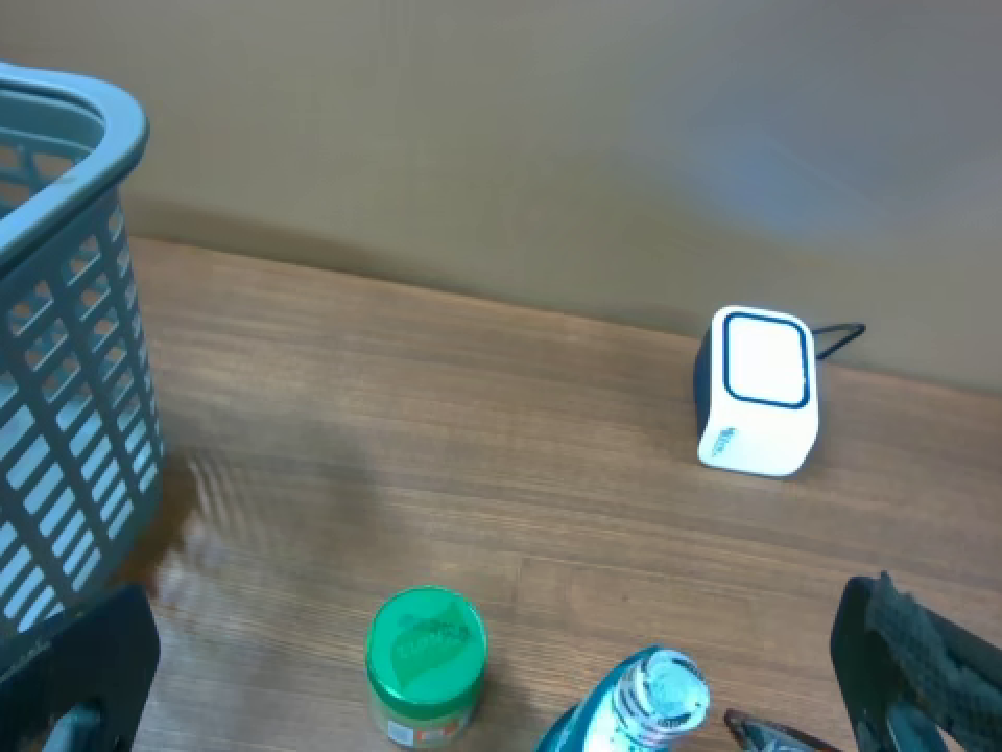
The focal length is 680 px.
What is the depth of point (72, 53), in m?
0.59
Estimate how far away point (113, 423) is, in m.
0.39
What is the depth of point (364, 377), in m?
0.61
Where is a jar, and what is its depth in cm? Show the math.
Pixel: (428, 636)
Endpoints: (366, 666), (485, 666)
Apparent span = 485 - 366 = 119 px
True span ≈ 6.3 cm
Depth = focal length × true span / apparent span = 680 × 6.3 / 119 = 36.0 cm
